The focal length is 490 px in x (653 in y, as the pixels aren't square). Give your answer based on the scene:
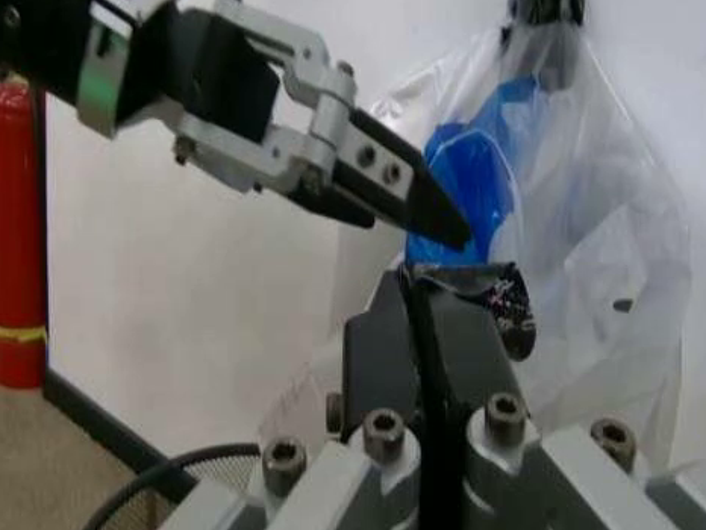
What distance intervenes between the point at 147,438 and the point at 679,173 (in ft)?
2.591

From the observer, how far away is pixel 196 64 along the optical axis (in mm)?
170

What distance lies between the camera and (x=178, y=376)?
0.757 meters

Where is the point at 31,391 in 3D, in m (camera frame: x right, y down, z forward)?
(-0.670, 0.198, 1.011)

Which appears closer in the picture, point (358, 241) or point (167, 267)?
point (358, 241)

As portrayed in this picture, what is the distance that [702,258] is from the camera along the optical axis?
39.7 cm

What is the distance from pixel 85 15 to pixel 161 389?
0.683 m

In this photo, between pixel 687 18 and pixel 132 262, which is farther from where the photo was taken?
pixel 132 262

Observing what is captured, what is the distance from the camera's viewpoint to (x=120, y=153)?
2.580 ft

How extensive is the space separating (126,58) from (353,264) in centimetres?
37.9

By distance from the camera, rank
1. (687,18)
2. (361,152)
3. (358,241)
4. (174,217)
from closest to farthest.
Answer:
(361,152) < (687,18) < (358,241) < (174,217)

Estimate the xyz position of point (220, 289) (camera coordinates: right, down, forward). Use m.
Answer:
(-0.186, 0.027, 0.691)

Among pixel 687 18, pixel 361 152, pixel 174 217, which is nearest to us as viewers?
pixel 361 152

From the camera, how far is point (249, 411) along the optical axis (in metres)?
0.679

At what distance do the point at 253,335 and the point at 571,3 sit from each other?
0.467 metres

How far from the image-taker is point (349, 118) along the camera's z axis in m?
0.170

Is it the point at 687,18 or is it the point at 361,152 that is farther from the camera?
the point at 687,18

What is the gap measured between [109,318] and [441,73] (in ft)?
2.150

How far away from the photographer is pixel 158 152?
2.416ft

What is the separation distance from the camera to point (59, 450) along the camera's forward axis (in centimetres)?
87.5

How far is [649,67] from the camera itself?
40.7 cm

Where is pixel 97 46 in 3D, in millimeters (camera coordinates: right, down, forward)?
(-86, -55, 167)

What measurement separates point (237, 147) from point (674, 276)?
382 mm
